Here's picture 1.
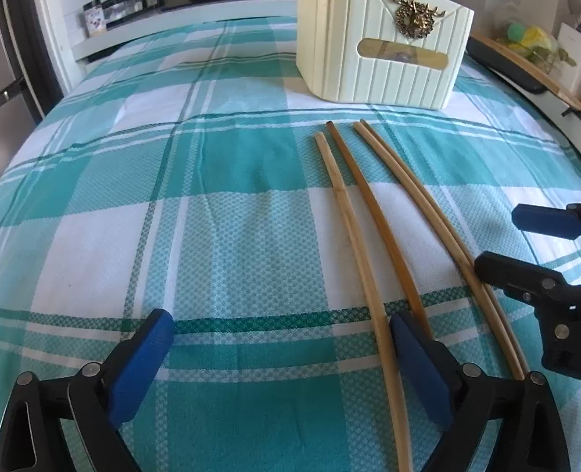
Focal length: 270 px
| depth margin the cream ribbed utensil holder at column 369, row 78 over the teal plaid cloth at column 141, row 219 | 64 mm. |
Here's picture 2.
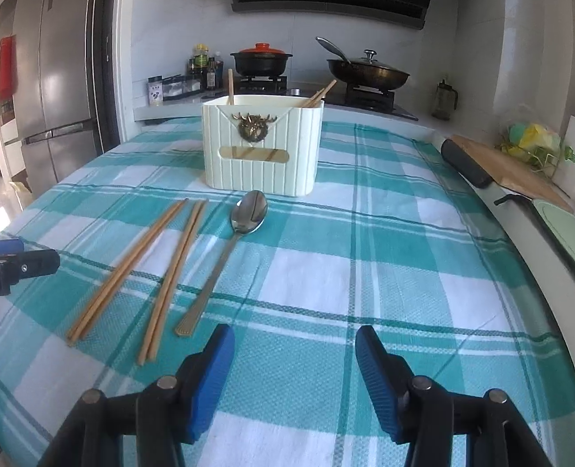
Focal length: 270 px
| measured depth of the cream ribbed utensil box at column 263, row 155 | 350 mm. |
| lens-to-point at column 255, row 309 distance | 214 mm. |
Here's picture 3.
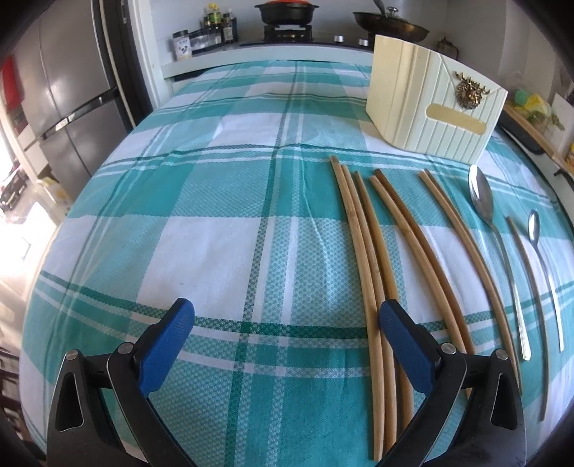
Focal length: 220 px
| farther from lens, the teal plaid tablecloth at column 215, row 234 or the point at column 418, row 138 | The point at column 418, row 138. |
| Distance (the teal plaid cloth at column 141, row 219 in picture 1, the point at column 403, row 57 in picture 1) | 248 mm. |
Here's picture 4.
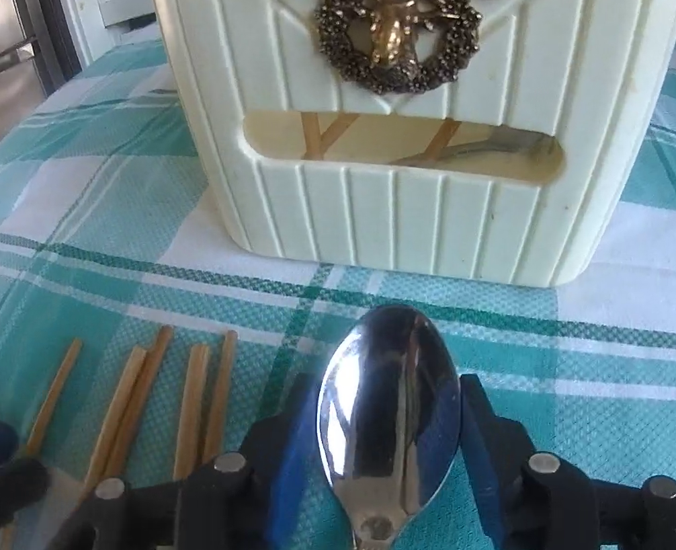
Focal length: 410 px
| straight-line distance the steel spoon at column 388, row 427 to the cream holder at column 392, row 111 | 83 mm. |
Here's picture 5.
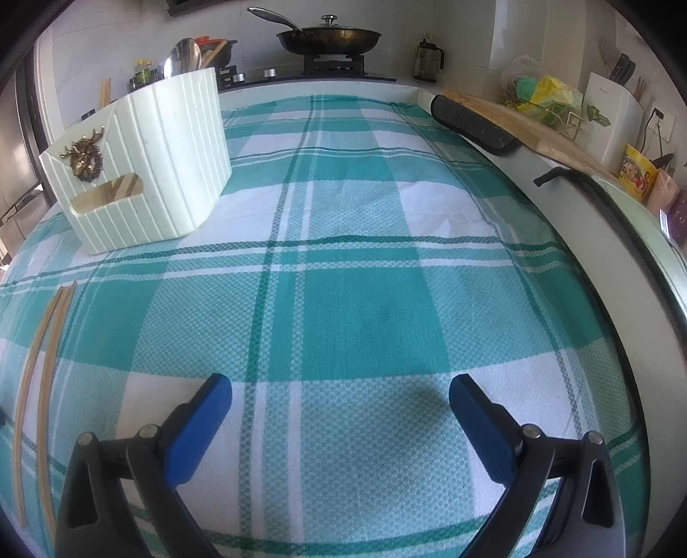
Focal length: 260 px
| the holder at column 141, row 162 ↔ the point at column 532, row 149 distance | 346 mm. |
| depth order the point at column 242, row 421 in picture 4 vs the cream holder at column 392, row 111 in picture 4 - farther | The point at column 242, row 421 in picture 4. |
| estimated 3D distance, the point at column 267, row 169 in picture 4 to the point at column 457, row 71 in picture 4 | 69 mm. |
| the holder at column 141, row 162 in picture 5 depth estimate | 123 mm. |
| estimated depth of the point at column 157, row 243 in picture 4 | 184 mm. |
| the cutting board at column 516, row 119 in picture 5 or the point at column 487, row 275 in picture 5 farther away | The cutting board at column 516, row 119 in picture 5. |
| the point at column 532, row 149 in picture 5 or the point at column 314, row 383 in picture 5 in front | The point at column 314, row 383 in picture 5. |
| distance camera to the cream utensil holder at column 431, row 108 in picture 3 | 165 mm. |
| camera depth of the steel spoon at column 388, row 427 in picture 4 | 100 mm. |
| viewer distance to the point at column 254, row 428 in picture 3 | 80 mm. |
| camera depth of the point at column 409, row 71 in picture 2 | 1055 mm. |
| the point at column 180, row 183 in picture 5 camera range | 154 mm. |
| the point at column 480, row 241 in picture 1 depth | 142 mm. |
